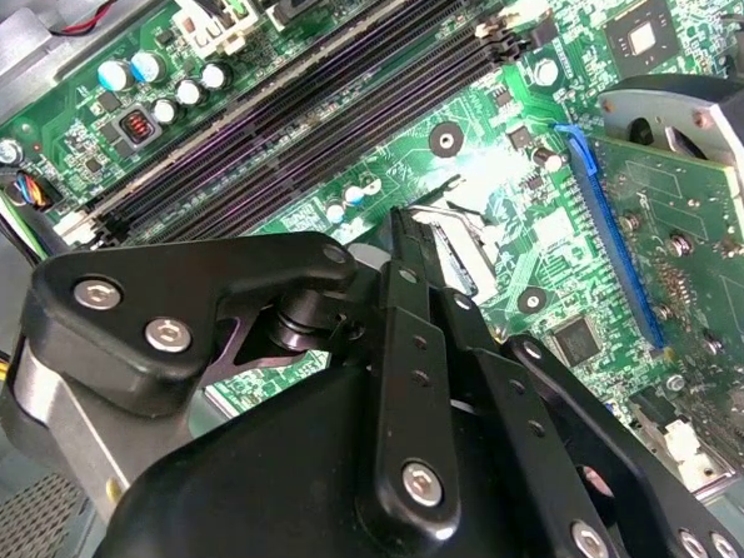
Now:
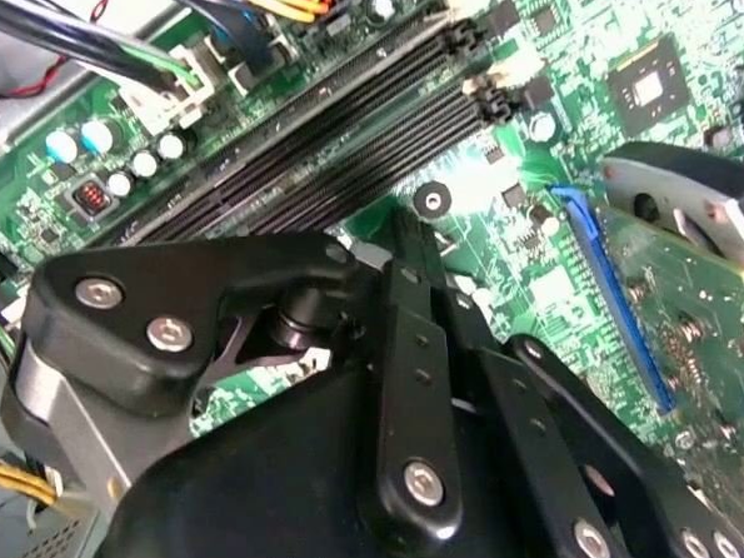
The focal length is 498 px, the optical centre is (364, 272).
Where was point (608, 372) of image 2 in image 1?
[605, 313]
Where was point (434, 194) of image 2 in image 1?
[447, 134]
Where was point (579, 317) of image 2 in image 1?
[578, 257]
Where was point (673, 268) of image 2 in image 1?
[665, 184]
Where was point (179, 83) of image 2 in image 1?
[227, 11]
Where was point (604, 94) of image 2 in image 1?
[602, 43]
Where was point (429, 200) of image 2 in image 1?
[443, 140]
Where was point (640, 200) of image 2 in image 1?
[635, 128]
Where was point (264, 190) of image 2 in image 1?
[292, 125]
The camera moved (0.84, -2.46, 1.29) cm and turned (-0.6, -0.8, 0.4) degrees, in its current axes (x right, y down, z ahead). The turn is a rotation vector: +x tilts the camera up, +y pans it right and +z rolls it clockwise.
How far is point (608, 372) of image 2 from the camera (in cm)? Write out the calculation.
Match in image 1: (605, 313)
Lens distortion: small
With the camera's turn undone = (605, 313) rotated by (0.6, 0.8, -0.4) degrees = (614, 306)
Parallax in y = 306 - 372 = -66 px
Pixels from centre = 306 - 272 = 34 px
Depth = (focal length * move down - pixels from centre * move ahead) / parallax = (498 * (-2.46) - 34 * 1.29) / (-66) = (-1225.08 - 43.86) / (-66) = -1268.94 / (-66) = 19.2 cm
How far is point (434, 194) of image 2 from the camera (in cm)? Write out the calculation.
Match in image 1: (447, 134)
Lens distortion: small
With the camera's turn undone = (447, 134) rotated by (0.6, 0.8, -0.4) degrees = (453, 127)
Parallax in y = 127 - 194 = -67 px
Pixels from centre = 127 - 272 = -145 px
Depth = (focal length * move down - pixels from centre * move ahead) / parallax = (498 * (-2.46) - (-145) * 1.29) / (-67) = (-1225.08 - (-187.05)) / (-67) = -1038.03 / (-67) = 15.5 cm
